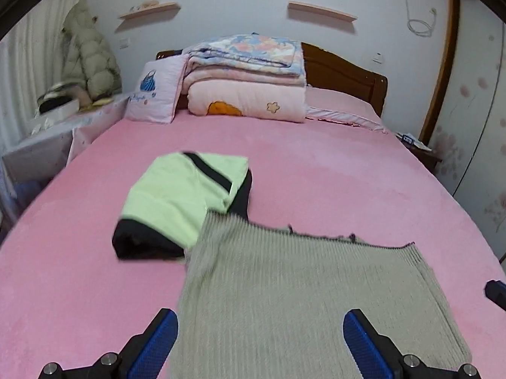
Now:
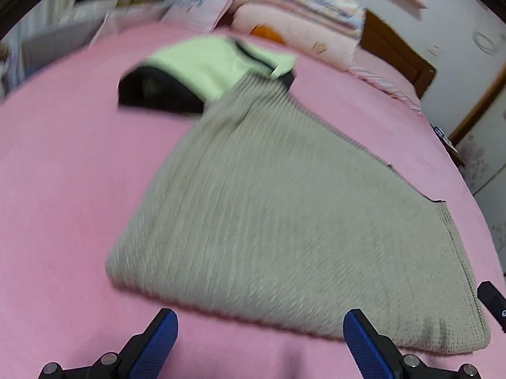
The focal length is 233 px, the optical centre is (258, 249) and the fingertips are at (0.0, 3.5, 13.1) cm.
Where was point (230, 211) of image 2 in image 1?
[223, 352]
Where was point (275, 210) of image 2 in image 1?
[252, 342]
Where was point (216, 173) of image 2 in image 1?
[207, 325]
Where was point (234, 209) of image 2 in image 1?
[225, 350]
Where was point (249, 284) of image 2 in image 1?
out of view
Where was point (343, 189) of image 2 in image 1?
[305, 295]
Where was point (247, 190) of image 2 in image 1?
[231, 332]
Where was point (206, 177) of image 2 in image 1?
[202, 332]
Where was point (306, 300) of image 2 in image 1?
out of view
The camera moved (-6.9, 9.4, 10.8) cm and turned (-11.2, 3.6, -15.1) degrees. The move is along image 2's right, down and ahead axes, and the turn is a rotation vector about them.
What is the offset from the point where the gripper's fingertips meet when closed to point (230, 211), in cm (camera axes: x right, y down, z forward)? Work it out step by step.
In image 1: (223, 352)
Lens distortion: too large to triangulate
Depth: about 19.3 cm
Right of the camera = (x - centre x) * depth / focal length = (230 - 258) * 19.3 / 233 = -2.3 cm
Down from the camera = (y - centre y) * depth / focal length = (211 - 249) * 19.3 / 233 = -3.1 cm
From the fingertips = (right, down, depth) - fingertips = (-2.3, -3.1, 19.3) - (0.0, 3.5, 13.1) = (-2.3, -6.6, 6.2) cm
Between the fingers? no
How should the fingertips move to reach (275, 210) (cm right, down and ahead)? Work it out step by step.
In image 1: (252, 342)
Lens distortion: too large to triangulate
Depth: about 21.7 cm
Right of the camera = (x - centre x) * depth / focal length = (275 - 258) * 21.7 / 233 = 1.6 cm
Down from the camera = (y - centre y) * depth / focal length = (210 - 249) * 21.7 / 233 = -3.6 cm
From the fingertips = (right, down, depth) - fingertips = (1.6, -3.6, 21.7) - (0.0, 3.5, 13.1) = (1.6, -7.1, 8.6) cm
Between the fingers? no
